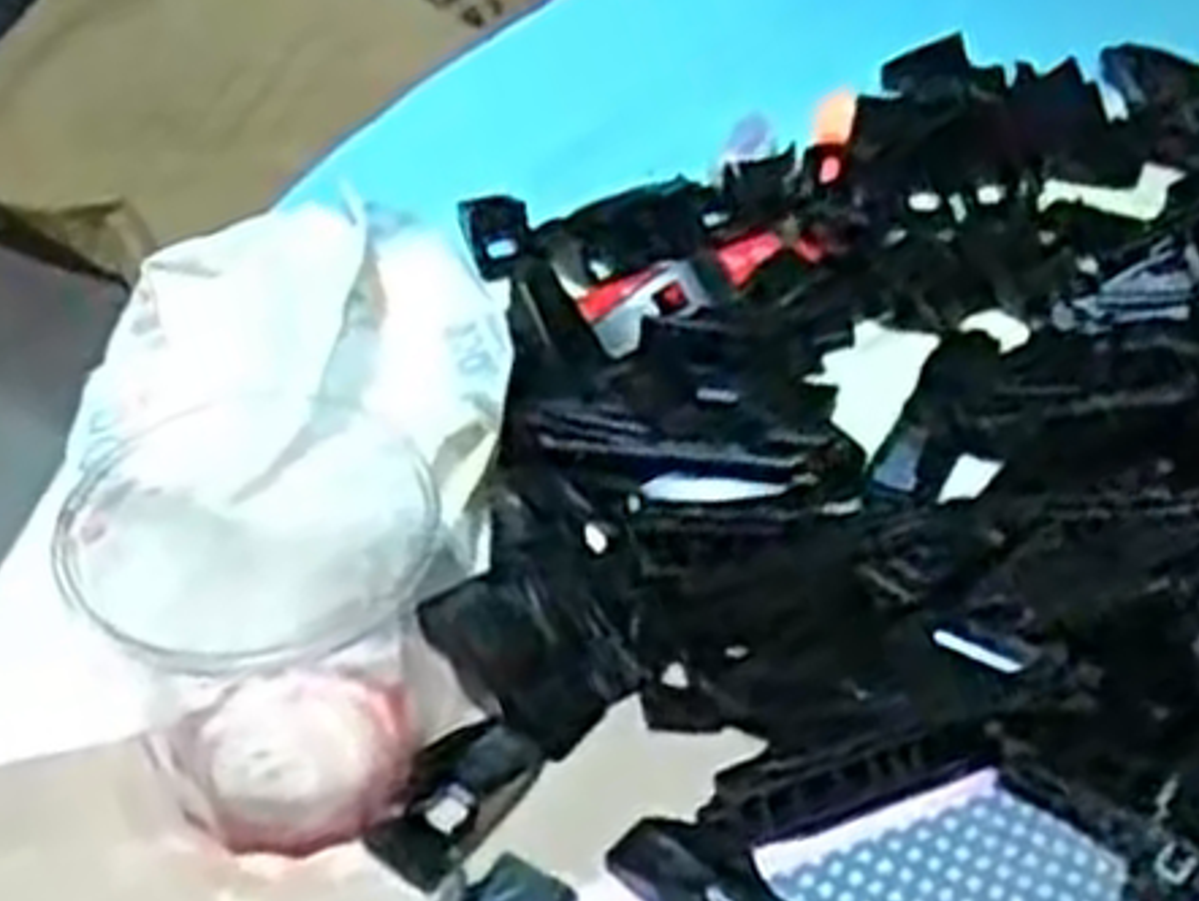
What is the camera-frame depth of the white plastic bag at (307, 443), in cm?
43.8
